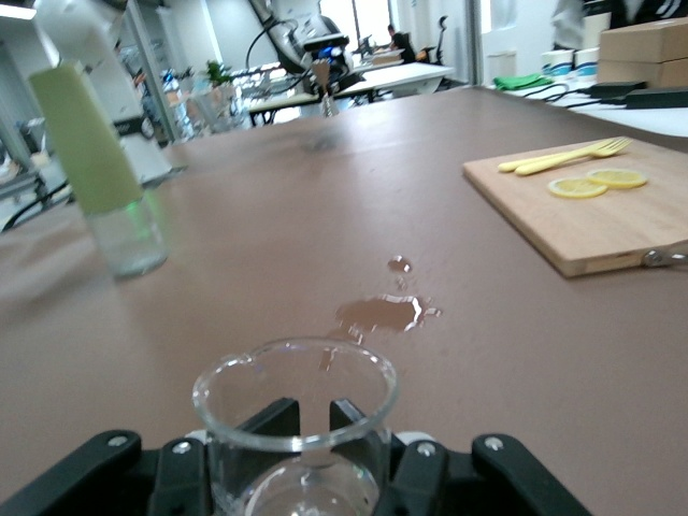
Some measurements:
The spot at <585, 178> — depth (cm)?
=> 46.8 cm
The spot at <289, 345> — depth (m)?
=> 0.191 m
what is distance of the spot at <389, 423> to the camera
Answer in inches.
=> 9.5 in
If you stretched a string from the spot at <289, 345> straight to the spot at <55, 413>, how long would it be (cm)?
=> 22.8 cm
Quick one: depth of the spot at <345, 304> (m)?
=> 0.362 m
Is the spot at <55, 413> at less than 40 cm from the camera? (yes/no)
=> yes
